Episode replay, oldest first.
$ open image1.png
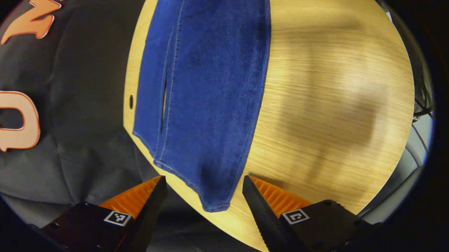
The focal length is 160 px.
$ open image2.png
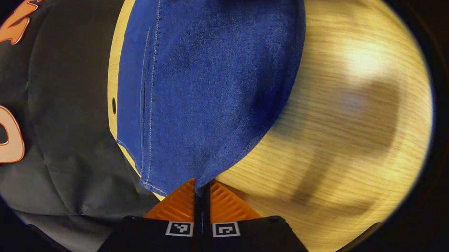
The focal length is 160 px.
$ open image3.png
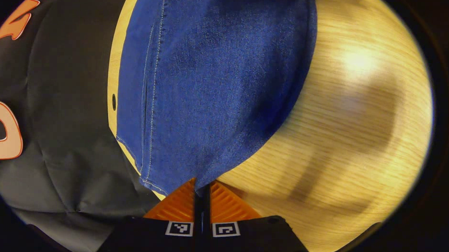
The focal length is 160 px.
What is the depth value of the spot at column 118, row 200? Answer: 422 mm.
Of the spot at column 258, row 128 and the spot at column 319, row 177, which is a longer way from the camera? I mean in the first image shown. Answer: The spot at column 258, row 128.
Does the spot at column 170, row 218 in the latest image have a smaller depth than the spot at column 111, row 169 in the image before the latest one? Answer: Yes.
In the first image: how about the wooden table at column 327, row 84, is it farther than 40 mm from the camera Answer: Yes.
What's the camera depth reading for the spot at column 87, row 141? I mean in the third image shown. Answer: 435 mm.
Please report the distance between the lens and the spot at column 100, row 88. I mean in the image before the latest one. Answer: 432 mm.
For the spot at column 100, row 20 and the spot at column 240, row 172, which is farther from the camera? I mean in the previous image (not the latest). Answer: The spot at column 100, row 20.
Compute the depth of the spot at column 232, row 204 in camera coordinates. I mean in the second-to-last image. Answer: 96 mm.
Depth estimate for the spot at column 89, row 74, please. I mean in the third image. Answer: 367 mm.
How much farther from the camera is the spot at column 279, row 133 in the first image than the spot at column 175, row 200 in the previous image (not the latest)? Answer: 39 mm.
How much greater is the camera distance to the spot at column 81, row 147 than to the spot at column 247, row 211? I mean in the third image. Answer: 324 mm.
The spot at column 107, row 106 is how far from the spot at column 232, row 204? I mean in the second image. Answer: 635 mm.
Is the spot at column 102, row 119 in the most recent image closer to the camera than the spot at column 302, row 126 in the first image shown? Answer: No.
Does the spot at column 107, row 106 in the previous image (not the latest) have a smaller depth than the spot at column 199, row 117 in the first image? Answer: No.
